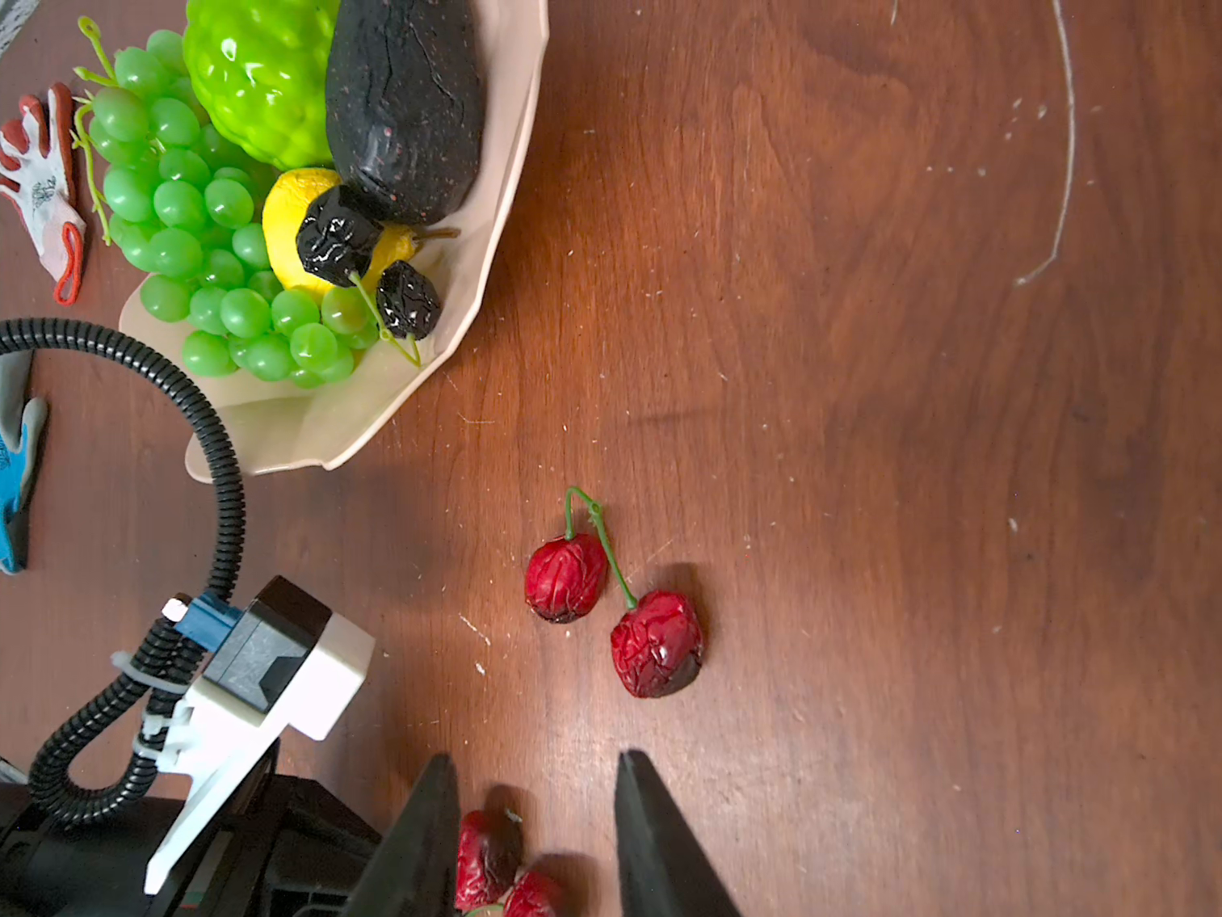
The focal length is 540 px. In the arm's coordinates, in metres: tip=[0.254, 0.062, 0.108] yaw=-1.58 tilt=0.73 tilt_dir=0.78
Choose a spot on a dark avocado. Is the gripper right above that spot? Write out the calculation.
Dark avocado: pixel (403, 78)
Spot straight below the gripper: (686, 648)
Error right in the image ≈ -0.083 m
Error up in the image ≈ 0.177 m
Image right, in the arm's axes = (cos(yaw), sin(yaw)) = (cos(-1.58), sin(-1.58)) = (-0.009, -1.000)
Image up, in the arm's axes = (-sin(yaw), cos(yaw)) = (1.000, -0.009)
Move = error right × image right + error up × image up = -0.083 × (-0.009, -1.000) + 0.177 × (1.000, -0.009) = (0.178, 0.081) m
New position = tip + move = (0.254, 0.062) + (0.178, 0.081) = (0.432, 0.143) m
Distance to move = √(0.178² + 0.081²) = 0.196 m
Lined up (within 0.02 m)? 0.196 ≥ 0.02, so no
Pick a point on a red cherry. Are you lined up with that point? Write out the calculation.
Red cherry: pixel (657, 637)
Spot straight below the gripper: (686, 648)
Error right in the image ≈ -0.008 m
Error up in the image ≈ 0.003 m
Image right, in the arm's axes = (cos(yaw), sin(yaw)) = (cos(-1.58), sin(-1.58)) = (-0.009, -1.000)
Image up, in the arm's axes = (-sin(yaw), cos(yaw)) = (1.000, -0.009)
Move = error right × image right + error up × image up = -0.008 × (-0.009, -1.000) + 0.003 × (1.000, -0.009) = (0.003, 0.008) m
New position = tip + move = (0.254, 0.062) + (0.003, 0.008) = (0.257, 0.070) m
Distance to move = √(0.003² + 0.008²) = 0.009 m
Lined up (within 0.02 m)? 0.009 < 0.02, so yes
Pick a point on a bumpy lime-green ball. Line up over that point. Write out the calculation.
Bumpy lime-green ball: pixel (263, 103)
Spot straight below the gripper: (686, 648)
Error right in the image ≈ -0.149 m
Error up in the image ≈ 0.189 m
Image right, in the arm's axes = (cos(yaw), sin(yaw)) = (cos(-1.58), sin(-1.58)) = (-0.009, -1.000)
Image up, in the arm's axes = (-sin(yaw), cos(yaw)) = (1.000, -0.009)
Move = error right × image right + error up × image up = -0.149 × (-0.009, -1.000) + 0.189 × (1.000, -0.009) = (0.190, 0.147) m
New position = tip + move = (0.254, 0.062) + (0.190, 0.147) = (0.444, 0.209) m
Distance to move = √(0.190² + 0.147²) = 0.240 m
Already lined up (within 0.02 m)? 0.240 ≥ 0.02, so no
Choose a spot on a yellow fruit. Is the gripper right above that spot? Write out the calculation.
Yellow fruit: pixel (301, 187)
Spot straight below the gripper: (686, 648)
Error right in the image ≈ -0.142 m
Error up in the image ≈ 0.161 m
Image right, in the arm's axes = (cos(yaw), sin(yaw)) = (cos(-1.58), sin(-1.58)) = (-0.009, -1.000)
Image up, in the arm's axes = (-sin(yaw), cos(yaw)) = (1.000, -0.009)
Move = error right × image right + error up × image up = -0.142 × (-0.009, -1.000) + 0.161 × (1.000, -0.009) = (0.162, 0.141) m
New position = tip + move = (0.254, 0.062) + (0.162, 0.141) = (0.416, 0.203) m
Distance to move = √(0.162² + 0.141²) = 0.215 m
Lined up (within 0.02 m)? 0.215 ≥ 0.02, so no
